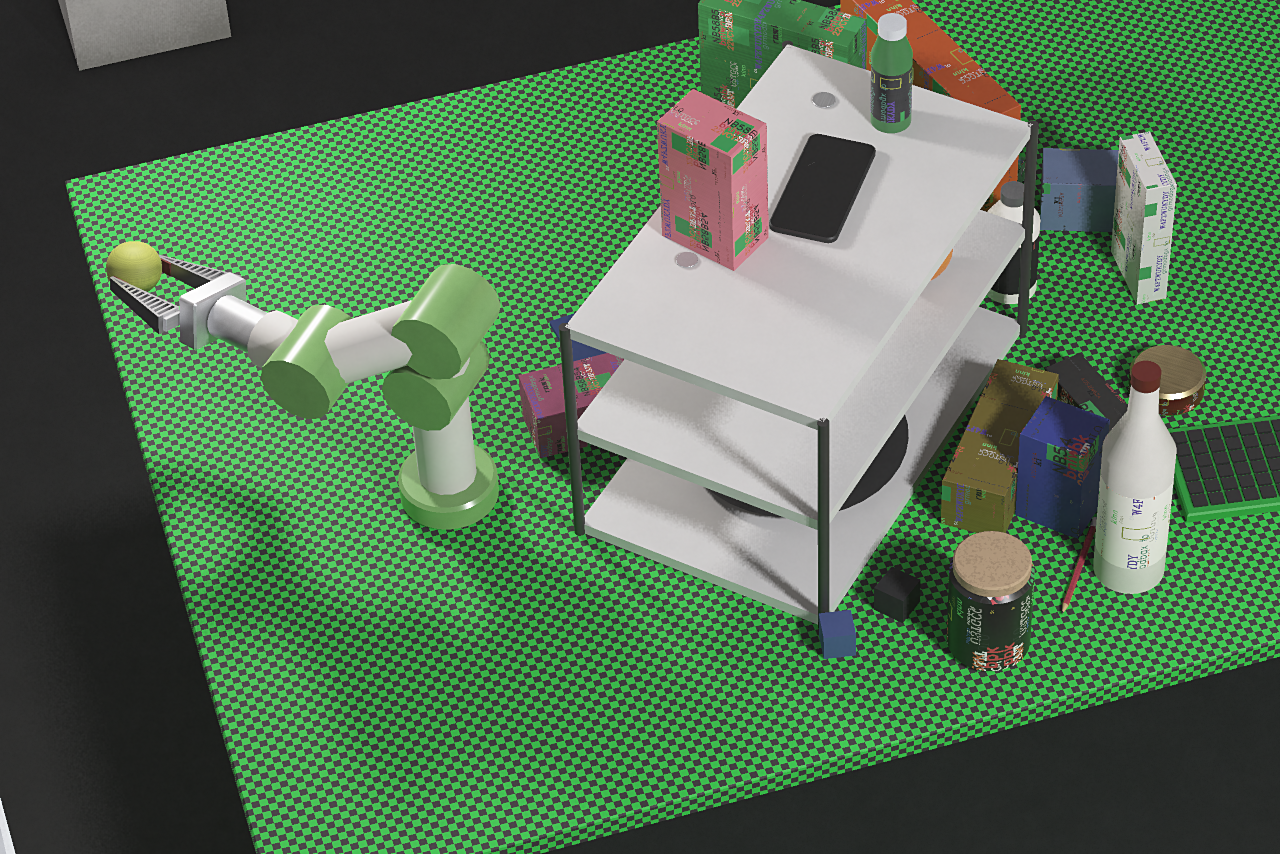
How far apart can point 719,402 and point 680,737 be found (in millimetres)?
364

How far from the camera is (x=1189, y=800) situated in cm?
446.0

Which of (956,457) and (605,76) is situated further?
(605,76)

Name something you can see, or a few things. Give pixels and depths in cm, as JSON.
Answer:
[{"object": "jar", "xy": [990, 601], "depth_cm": 370.2}]

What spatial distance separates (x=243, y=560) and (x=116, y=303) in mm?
444

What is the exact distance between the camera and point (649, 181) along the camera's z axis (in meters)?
4.329

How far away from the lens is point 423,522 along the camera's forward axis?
395.2cm

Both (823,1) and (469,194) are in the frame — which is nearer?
(469,194)

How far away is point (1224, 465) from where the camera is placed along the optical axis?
12.969ft

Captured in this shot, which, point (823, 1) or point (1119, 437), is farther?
point (823, 1)

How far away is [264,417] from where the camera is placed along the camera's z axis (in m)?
4.083

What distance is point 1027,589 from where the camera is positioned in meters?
3.713

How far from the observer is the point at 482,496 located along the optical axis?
3.941 metres

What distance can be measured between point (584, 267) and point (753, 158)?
1.897ft

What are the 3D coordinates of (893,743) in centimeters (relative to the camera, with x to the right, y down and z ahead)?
(26.2, 32.7, 372.9)

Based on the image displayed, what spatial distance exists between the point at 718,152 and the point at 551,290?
594 mm

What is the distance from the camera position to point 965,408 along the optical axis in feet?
13.236

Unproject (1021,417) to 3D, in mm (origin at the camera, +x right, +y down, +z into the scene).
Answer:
(416, -10, 3940)
